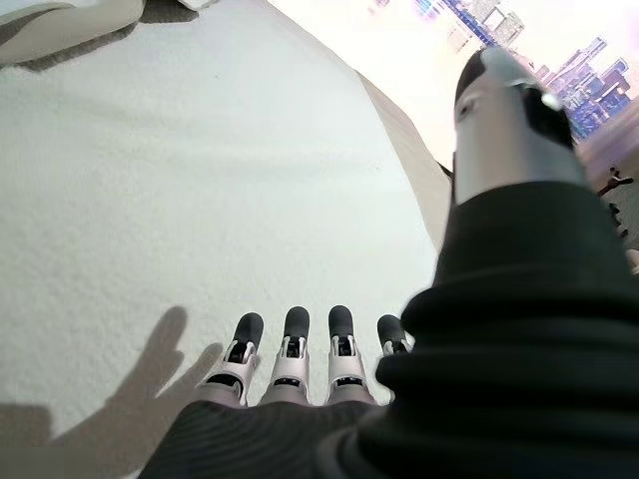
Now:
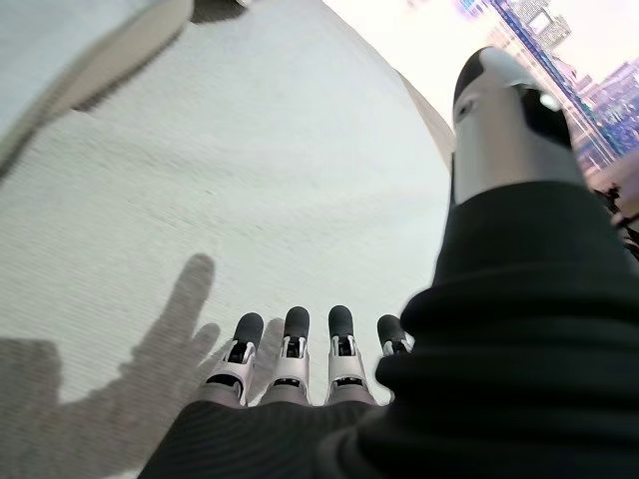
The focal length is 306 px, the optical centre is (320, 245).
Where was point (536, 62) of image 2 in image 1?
hidden
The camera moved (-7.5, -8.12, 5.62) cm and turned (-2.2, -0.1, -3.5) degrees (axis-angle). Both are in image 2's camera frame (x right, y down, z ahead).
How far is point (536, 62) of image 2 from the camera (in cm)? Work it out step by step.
Same point in image 1: hidden, so can't triangulate
Estimated depth ≈ 137.2 cm
